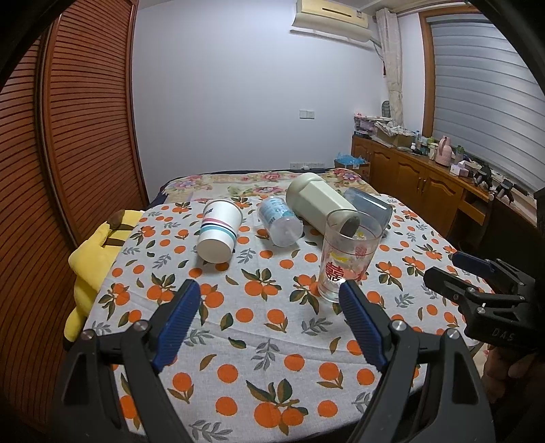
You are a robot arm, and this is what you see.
**Question:** Turned a quarter turn clockwise, would the yellow plush toy sit above the striped paper cup in the picture?
**Answer:** yes

**Question:** Would pushing the striped paper cup toward the yellow plush toy send it rightward in this image?
**Answer:** no

